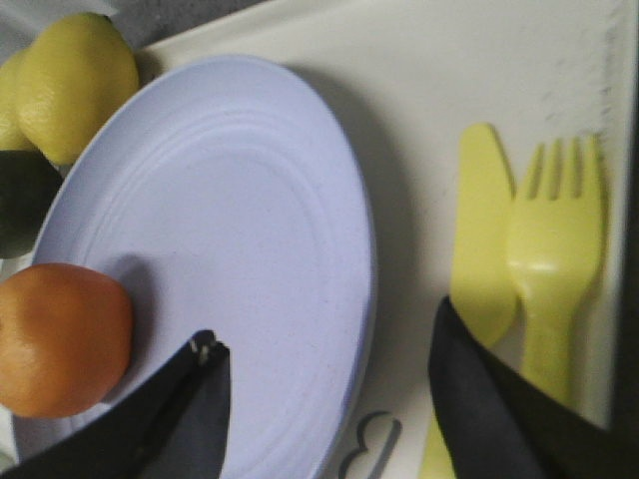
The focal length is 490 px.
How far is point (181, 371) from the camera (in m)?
0.092
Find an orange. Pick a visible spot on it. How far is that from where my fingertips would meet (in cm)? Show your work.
Where the fingertips would meet: at (328, 362), depth ≈ 11.7 cm
Orange: at (65, 313), depth ≈ 21.2 cm
Forward = object depth − fingertip depth = 21.2 − 11.7 = 9.5 cm
Right of the fingertips ≈ -11.0 cm
Down from the fingertips ≈ 0.5 cm
Total distance = √(forward² + right² + down²) = √(9.5² + (-11.0)² + 0.5²) = 14.5 cm
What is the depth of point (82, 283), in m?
0.227
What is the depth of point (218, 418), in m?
0.106
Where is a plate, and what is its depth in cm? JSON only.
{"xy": [216, 197], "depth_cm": 24.8}
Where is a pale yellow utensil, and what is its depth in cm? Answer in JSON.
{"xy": [557, 222], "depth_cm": 14.5}
